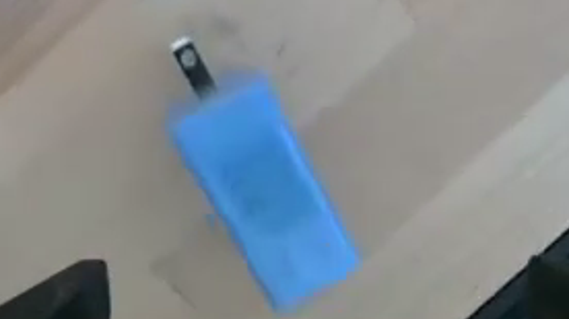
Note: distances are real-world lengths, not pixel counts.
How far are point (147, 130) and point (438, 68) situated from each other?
9.6cm

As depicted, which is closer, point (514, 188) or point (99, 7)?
point (99, 7)

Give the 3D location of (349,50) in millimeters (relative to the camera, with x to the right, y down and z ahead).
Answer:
(20, -35, 214)

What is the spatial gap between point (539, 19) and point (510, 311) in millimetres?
104

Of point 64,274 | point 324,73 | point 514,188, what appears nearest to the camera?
point 64,274

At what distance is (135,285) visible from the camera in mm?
218

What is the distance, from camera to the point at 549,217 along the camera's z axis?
242mm

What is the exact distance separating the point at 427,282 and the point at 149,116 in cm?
11.4

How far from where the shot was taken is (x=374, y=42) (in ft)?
0.705

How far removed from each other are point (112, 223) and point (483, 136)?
0.127 m

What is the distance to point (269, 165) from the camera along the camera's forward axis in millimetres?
169

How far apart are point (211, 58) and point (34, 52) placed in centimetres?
5.3

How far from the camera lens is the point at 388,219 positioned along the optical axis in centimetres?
23.0

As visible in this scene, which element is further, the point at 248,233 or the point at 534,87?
the point at 534,87

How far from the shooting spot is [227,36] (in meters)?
0.205

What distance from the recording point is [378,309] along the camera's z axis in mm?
238

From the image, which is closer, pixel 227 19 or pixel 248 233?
pixel 248 233

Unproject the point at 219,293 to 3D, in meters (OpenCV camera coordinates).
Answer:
(-0.022, 0.045, 0.224)

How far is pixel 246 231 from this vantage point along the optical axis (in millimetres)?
173

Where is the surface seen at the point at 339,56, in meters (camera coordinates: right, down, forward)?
(0.017, -0.033, 0.214)

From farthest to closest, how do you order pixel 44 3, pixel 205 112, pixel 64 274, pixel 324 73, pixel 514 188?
1. pixel 514 188
2. pixel 324 73
3. pixel 44 3
4. pixel 205 112
5. pixel 64 274

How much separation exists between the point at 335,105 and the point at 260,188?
0.188 ft

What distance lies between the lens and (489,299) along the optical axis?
24.6cm
